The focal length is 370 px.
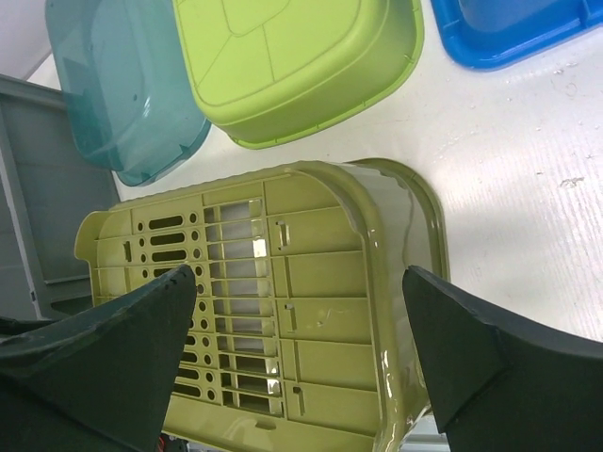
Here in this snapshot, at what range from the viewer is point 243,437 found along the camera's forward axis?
304 mm

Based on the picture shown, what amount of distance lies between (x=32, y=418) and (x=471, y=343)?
92 mm

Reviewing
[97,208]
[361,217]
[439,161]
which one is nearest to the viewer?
[361,217]

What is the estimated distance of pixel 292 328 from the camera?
0.272 m

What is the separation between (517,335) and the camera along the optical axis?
0.077 m

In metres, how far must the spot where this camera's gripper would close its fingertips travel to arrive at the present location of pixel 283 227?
0.128

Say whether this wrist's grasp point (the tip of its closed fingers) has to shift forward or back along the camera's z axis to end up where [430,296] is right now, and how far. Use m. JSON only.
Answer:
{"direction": "back", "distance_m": 0.030}

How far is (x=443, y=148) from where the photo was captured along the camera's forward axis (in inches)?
13.99

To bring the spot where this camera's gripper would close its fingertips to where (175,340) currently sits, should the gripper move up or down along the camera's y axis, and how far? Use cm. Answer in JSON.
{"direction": "down", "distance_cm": 2.1}

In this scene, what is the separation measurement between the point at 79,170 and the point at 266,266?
0.445 meters

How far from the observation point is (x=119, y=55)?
483mm

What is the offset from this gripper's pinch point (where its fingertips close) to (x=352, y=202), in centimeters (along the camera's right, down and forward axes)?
(3.5, -3.5, 9.6)

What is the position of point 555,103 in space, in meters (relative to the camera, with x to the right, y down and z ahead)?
(0.214, -0.106, 0.308)

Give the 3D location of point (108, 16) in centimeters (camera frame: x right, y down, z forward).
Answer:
(-26.4, -28.9, 49.3)

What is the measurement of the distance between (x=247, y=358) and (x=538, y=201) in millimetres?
284

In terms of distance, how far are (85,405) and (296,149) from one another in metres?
0.392

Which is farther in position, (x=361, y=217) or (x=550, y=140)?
(x=550, y=140)

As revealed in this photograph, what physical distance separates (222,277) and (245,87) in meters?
0.199

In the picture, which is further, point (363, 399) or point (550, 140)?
point (550, 140)

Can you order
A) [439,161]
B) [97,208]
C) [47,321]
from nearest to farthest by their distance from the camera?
[439,161] → [47,321] → [97,208]

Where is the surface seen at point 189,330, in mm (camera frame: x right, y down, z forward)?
(-103, 93, 334)

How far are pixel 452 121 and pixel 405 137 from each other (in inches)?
1.83

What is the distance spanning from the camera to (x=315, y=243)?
0.864 feet

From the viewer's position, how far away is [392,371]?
0.237m

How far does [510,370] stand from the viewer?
73 millimetres

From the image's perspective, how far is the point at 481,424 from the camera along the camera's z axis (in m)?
0.085

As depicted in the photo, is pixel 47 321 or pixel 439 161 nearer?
pixel 439 161
